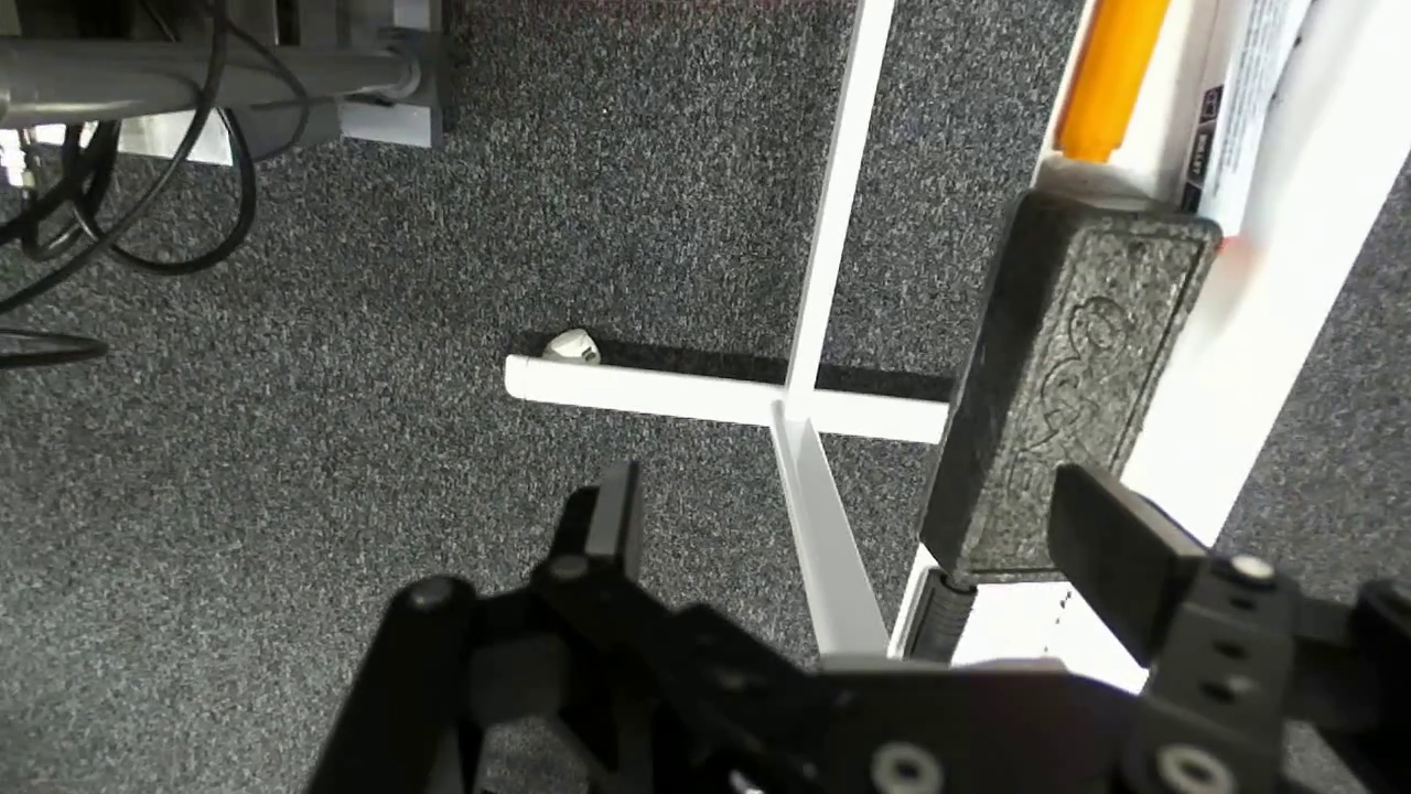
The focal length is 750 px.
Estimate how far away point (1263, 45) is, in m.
0.20
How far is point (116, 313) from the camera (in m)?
1.06
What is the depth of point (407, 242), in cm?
101.9
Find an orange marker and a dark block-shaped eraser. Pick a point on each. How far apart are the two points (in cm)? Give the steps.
Orange marker: pixel (1089, 119), depth ≈ 21.4 cm
Dark block-shaped eraser: pixel (1099, 266), depth ≈ 20.9 cm
Difference across the image ≈ 4.2 cm
Depth difference = 21.4 - 20.9 = 0.5 cm
Straight-line distance = sqrt(difference across the image^2 + depth difference^2) = sqrt(4.2^2 + 0.5^2) = 4.2 cm
